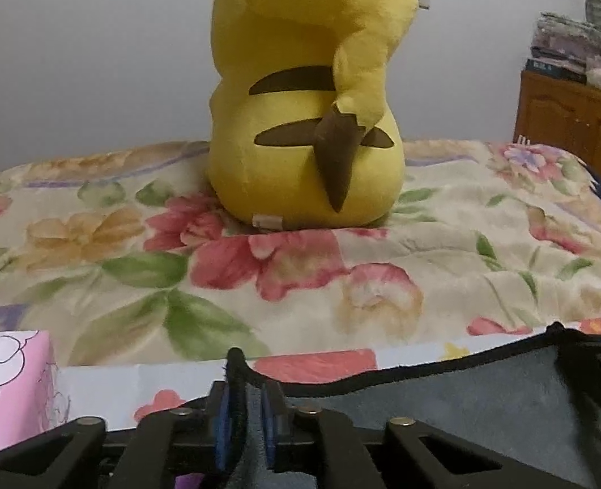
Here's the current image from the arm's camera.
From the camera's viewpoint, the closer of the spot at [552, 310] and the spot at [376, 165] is the spot at [552, 310].
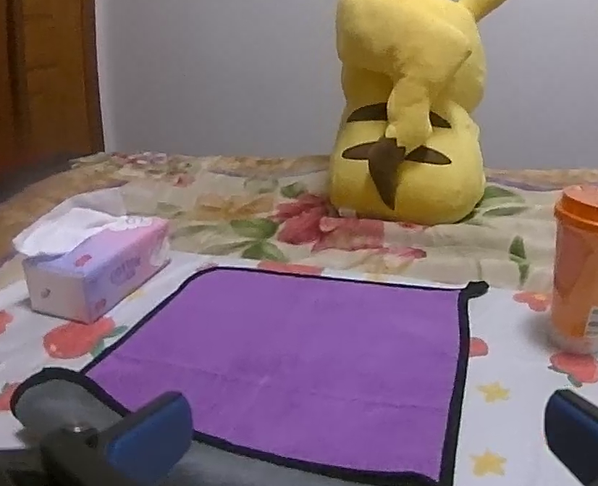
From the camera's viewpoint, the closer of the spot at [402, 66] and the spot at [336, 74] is the spot at [402, 66].
